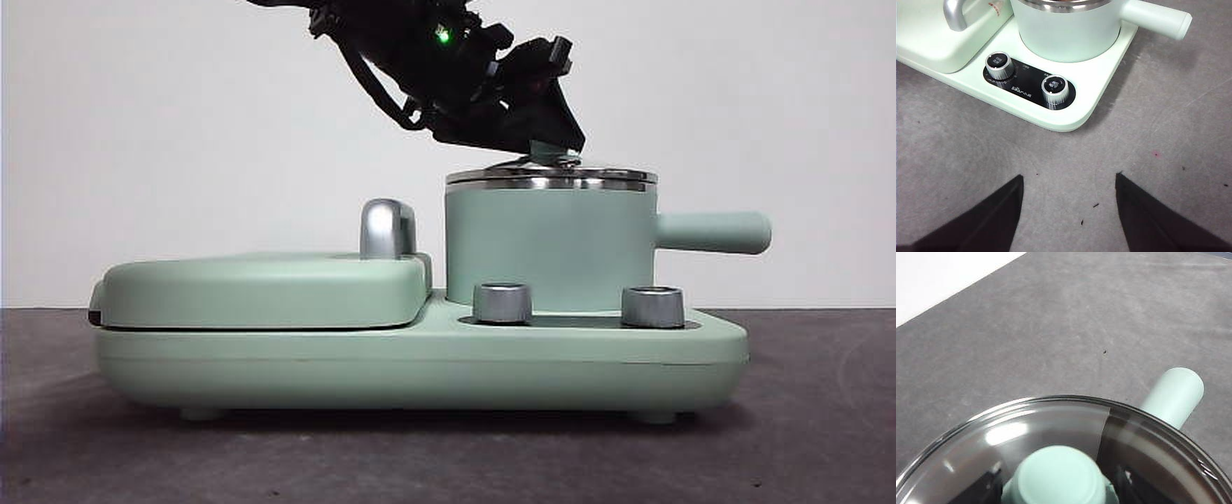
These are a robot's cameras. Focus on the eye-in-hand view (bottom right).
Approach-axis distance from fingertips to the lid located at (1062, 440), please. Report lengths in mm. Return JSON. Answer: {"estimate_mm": 68}
